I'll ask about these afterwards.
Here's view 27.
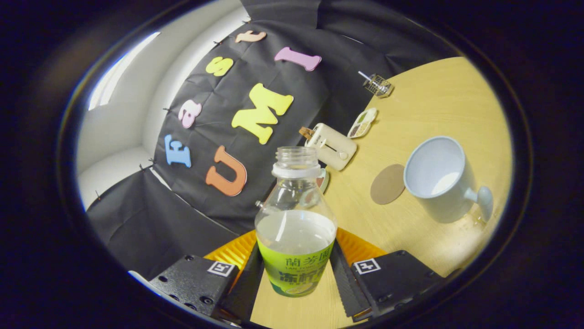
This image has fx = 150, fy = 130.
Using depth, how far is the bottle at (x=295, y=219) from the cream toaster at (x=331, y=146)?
Around 39.1 centimetres.
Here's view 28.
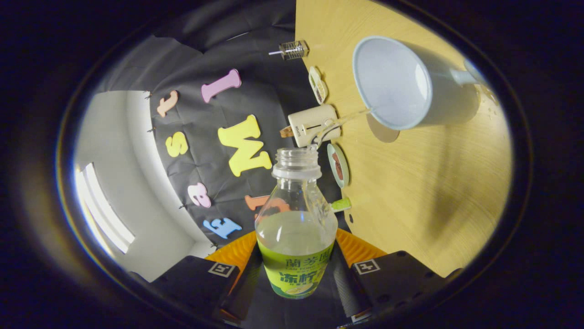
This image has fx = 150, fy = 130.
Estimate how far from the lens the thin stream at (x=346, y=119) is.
Around 38.3 centimetres.
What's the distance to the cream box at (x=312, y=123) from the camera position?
Around 41.3 centimetres.
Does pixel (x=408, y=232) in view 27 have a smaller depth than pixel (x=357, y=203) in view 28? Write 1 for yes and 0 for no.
1
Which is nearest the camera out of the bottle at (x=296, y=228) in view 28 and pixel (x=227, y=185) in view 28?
The bottle at (x=296, y=228) in view 28.
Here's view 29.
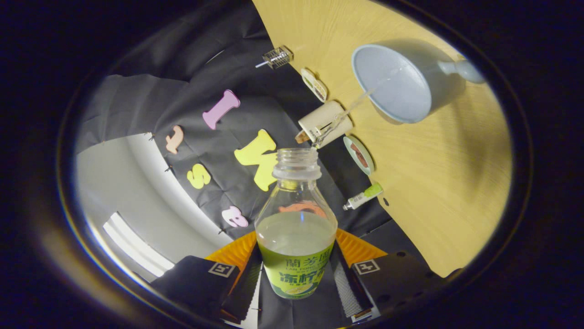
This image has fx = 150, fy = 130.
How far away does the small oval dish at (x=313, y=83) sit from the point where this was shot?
Around 46.7 centimetres.
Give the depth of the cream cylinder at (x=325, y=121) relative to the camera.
Around 41.8 centimetres.
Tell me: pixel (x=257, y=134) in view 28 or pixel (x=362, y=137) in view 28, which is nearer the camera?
Pixel (x=362, y=137) in view 28.
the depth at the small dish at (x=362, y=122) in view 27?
Around 50.6 centimetres.
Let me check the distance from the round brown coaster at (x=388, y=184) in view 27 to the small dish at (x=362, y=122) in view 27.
Around 35.8 centimetres.
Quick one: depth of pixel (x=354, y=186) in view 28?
Around 49.1 centimetres.
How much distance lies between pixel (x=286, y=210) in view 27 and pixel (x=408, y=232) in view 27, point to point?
Around 18.4 centimetres.
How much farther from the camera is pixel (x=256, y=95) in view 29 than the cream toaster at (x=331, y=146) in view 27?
22.6 centimetres.
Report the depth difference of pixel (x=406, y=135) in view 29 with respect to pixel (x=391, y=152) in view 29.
Around -10.4 centimetres.
